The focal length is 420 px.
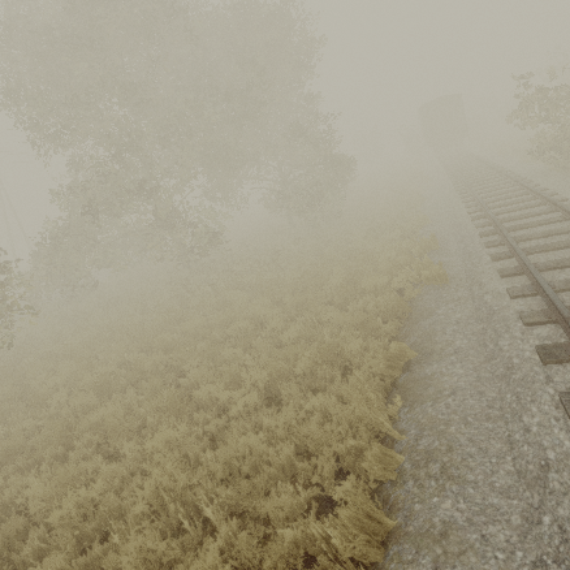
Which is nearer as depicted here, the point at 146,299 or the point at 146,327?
the point at 146,327

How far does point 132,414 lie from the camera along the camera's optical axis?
772 centimetres

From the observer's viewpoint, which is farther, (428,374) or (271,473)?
(428,374)

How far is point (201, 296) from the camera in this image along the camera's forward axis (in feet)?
47.4

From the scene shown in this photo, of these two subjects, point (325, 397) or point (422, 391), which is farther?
point (325, 397)

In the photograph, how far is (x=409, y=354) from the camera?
257 inches

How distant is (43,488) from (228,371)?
3222 millimetres

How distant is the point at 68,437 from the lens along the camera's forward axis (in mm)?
7564

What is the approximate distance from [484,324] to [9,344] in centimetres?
1244

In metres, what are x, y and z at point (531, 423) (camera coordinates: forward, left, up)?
(4.27, -2.48, -1.38)

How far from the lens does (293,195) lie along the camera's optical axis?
72.9 feet

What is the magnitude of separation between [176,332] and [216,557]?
26.4ft

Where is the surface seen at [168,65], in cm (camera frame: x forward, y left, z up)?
(1964, 565, 1068)

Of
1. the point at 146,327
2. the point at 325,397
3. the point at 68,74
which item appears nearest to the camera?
the point at 325,397

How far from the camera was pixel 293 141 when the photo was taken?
66.6 feet

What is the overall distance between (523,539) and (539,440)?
1024mm

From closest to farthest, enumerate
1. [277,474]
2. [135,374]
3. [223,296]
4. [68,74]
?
1. [277,474]
2. [135,374]
3. [223,296]
4. [68,74]

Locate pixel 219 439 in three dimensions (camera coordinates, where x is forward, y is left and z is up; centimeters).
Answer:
(672, 104, -242)

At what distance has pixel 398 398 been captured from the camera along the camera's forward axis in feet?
18.7

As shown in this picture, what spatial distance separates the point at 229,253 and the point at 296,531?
57.5 ft

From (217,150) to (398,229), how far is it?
32.8 ft

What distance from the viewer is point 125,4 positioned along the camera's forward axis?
13.9 m

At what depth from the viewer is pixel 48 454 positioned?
725 centimetres
